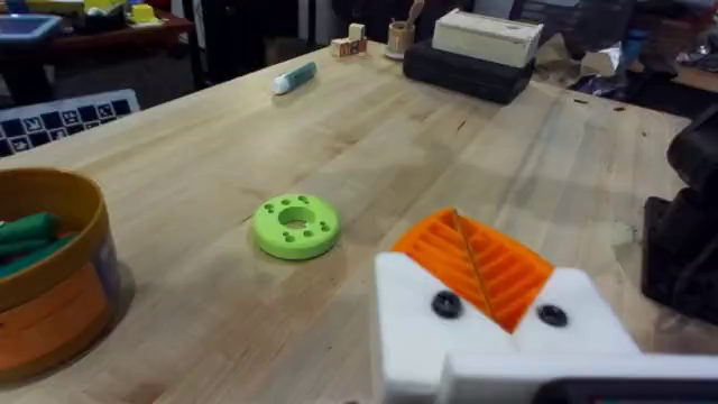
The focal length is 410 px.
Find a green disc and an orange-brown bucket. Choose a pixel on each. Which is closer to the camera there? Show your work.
Green disc: at (295, 218), depth: about 43.9 cm
Orange-brown bucket: at (58, 296), depth: about 26.2 cm
Compare the depths: 26.2 < 43.9
Closer to the camera: orange-brown bucket
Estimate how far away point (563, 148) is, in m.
0.646
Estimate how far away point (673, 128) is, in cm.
75.3
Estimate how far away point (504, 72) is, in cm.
75.5
